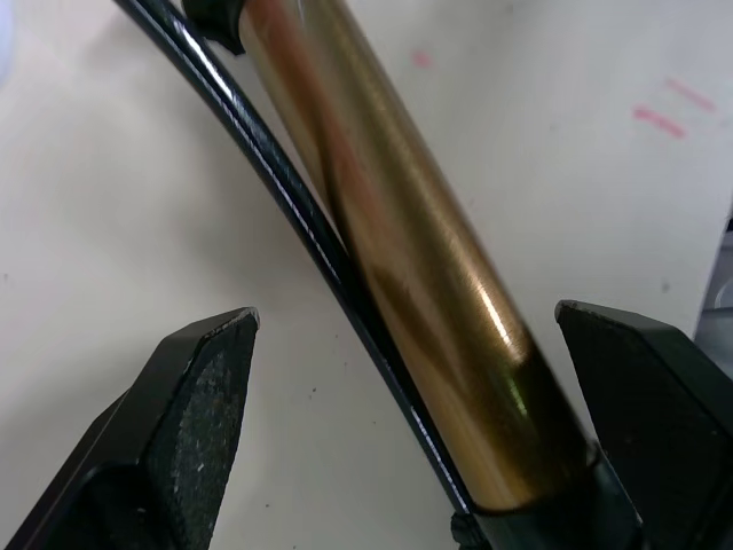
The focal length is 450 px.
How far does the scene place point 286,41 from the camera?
0.317ft

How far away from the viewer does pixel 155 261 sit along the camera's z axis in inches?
4.70

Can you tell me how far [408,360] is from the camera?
92 mm

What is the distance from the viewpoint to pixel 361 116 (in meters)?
0.098

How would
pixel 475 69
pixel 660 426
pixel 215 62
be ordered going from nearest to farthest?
pixel 660 426, pixel 215 62, pixel 475 69

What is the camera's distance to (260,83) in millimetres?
113

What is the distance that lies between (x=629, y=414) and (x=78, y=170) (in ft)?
0.465

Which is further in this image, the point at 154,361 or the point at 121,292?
the point at 121,292

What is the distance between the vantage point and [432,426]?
0.306ft

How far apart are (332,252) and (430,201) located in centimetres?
2.3

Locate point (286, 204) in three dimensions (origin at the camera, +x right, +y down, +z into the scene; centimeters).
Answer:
(-1.7, -1.5, 9.4)

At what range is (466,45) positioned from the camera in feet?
0.525

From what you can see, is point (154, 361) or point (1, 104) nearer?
point (154, 361)

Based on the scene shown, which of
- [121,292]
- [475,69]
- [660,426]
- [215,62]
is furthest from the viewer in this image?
[475,69]

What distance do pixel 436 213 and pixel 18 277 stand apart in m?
0.106

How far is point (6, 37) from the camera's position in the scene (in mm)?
126

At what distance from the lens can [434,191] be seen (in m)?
0.094

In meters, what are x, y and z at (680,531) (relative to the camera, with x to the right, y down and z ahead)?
(0.042, 0.034, 0.060)

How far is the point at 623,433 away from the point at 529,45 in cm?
14.6

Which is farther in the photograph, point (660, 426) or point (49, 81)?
point (49, 81)

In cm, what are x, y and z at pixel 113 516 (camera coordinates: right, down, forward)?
(-3.1, 2.9, 5.4)

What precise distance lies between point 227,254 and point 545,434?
0.284ft

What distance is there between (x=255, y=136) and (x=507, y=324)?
62 millimetres
